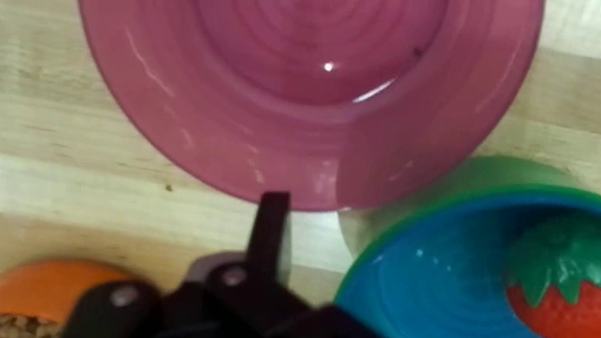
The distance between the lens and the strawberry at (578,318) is 17.8 centimeters.
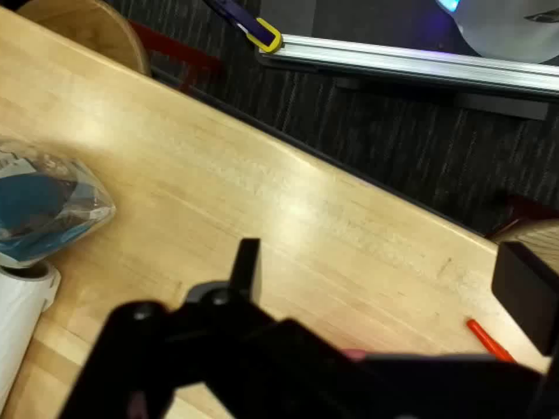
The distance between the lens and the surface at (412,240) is 35.3 centimeters.
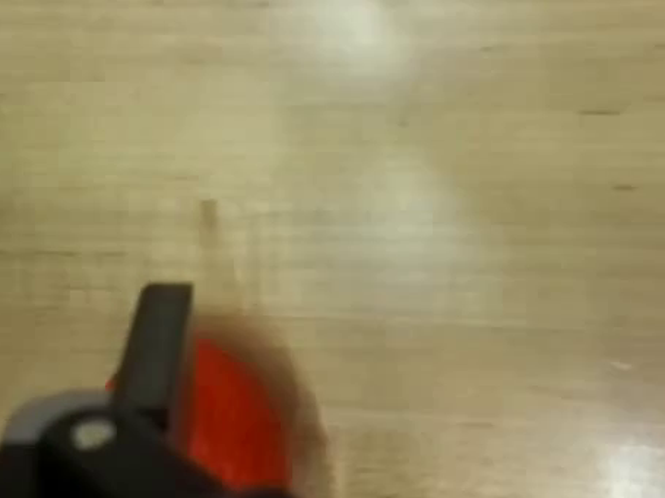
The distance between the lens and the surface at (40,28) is 23.4 centimeters.
